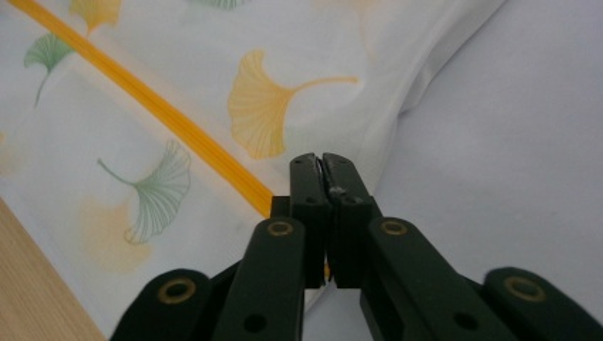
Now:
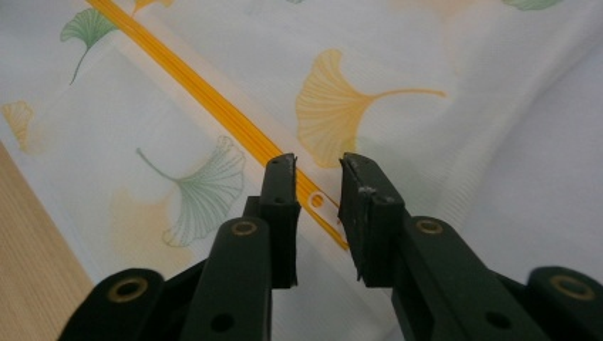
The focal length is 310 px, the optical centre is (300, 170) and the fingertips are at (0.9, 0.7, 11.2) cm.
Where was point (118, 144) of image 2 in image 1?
[81, 156]
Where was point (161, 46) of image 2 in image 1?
[113, 63]
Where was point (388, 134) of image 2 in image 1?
[309, 122]
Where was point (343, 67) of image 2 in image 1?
[266, 65]
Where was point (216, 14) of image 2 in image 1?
[159, 29]
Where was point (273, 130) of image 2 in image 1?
[213, 129]
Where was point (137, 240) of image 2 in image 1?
[103, 242]
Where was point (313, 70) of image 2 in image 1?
[240, 70]
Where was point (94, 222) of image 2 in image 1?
[65, 229]
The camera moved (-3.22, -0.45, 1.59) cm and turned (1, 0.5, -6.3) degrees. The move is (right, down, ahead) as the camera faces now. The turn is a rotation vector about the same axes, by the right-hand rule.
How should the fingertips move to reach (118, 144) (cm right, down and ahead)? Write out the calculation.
Same point in image 1: (81, 156)
Lens distortion: small
Without the rotation = (81, 156) rotated by (-1, -0.5, 6.3) degrees = (80, 137)
Disparity in x = 80 - 118 = -38 px
Pixels from centre = 80 - 300 = -220 px
Depth = (focal length * move right - pixels from centre * move ahead) / disparity = (310 * (-3.22) - (-220) * 1.59) / (-38) = (-998.2 - (-349.8)) / (-38) = -648.4 / (-38) = 17.1 cm
Right of the camera = (x - centre x) * depth / focal length = (118 - 300) * 17.1 / 310 = -10.0 cm
Down from the camera = (y - centre y) * depth / focal length = (144 - 170) * 17.1 / 310 = -1.4 cm
From the fingertips = (right, down, depth) - fingertips = (-10.0, -1.4, 17.1) - (0.9, 0.7, 11.2) = (-10.9, -2.1, 5.9) cm
If I closed now, would that point be between the fingertips? no
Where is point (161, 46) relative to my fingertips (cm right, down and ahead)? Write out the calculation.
Same point in image 1: (113, 63)
Lens distortion: small
Without the rotation = (113, 63) rotated by (-1, -0.5, 6.3) degrees = (123, 49)
Disparity in x = 123 - 161 = -38 px
Pixels from centre = 123 - 300 = -177 px
Depth = (focal length * move right - pixels from centre * move ahead) / disparity = (310 * (-3.22) - (-177) * 1.59) / (-38) = (-998.2 - (-281.43)) / (-38) = -716.77 / (-38) = 18.9 cm
Right of the camera = (x - centre x) * depth / focal length = (161 - 300) * 18.9 / 310 = -8.5 cm
Down from the camera = (y - centre y) * depth / focal length = (46 - 170) * 18.9 / 310 = -7.6 cm
From the fingertips = (right, down, depth) - fingertips = (-8.5, -7.6, 18.9) - (0.9, 0.7, 11.2) = (-9.4, -8.3, 7.7) cm
If I closed now, would that point be between the fingertips? no
